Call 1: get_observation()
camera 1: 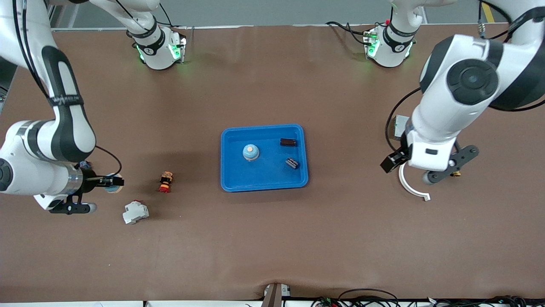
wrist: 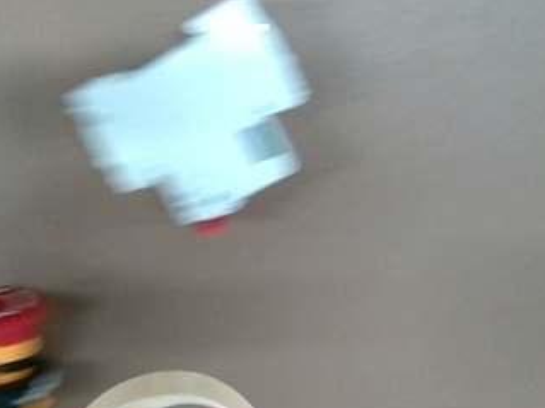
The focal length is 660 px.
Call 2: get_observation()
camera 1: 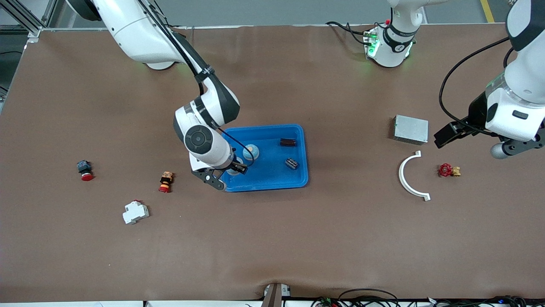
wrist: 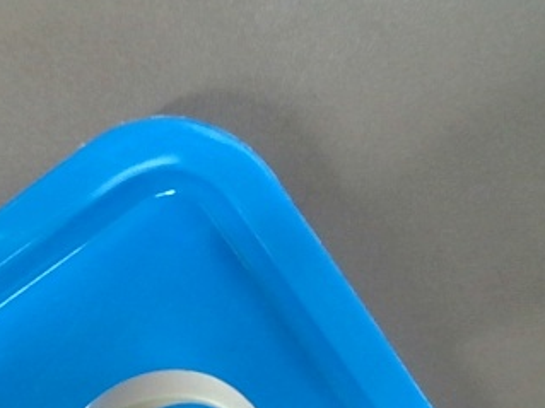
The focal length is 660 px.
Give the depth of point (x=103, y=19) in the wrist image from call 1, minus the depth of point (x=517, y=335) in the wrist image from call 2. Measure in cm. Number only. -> 4.2
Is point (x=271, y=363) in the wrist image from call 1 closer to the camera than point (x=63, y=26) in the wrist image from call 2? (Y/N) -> N
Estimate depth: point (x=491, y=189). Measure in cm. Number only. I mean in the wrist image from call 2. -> 22.6
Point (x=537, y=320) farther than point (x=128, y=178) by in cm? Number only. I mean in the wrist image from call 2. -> 5.1
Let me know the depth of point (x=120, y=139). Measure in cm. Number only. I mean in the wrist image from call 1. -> 25.2
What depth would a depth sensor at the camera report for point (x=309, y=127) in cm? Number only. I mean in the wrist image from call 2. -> 21.7
